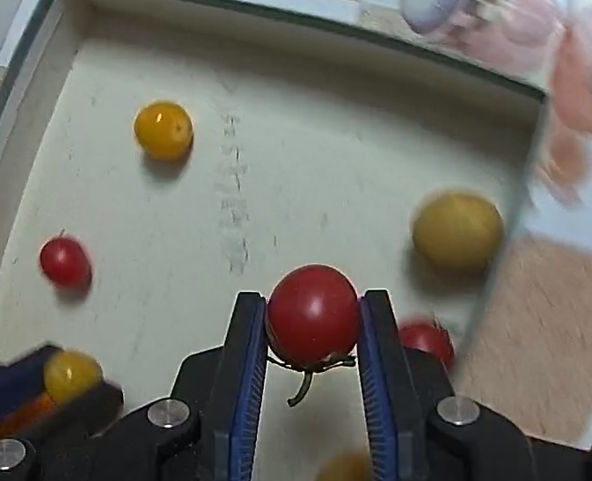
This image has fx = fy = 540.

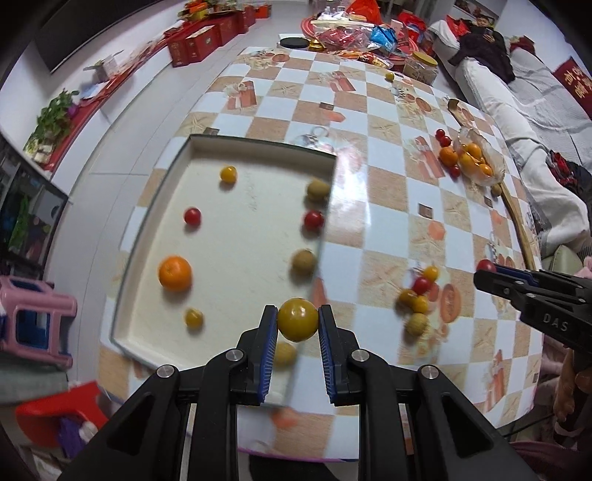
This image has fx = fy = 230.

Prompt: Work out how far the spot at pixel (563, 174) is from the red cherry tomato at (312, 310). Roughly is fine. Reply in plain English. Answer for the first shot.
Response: I get 4 in.

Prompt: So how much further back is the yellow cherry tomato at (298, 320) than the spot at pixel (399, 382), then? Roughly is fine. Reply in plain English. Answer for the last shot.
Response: 2 in.

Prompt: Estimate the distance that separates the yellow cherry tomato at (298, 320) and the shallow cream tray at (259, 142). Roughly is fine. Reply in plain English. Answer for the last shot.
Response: The distance is about 10 in.

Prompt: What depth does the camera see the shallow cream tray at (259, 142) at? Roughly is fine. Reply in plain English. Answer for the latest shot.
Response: Maybe 11 in.

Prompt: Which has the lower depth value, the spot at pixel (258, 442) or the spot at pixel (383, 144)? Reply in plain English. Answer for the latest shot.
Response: The spot at pixel (258, 442) is the nearer one.

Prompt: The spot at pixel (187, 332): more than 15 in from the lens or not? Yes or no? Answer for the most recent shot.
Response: no

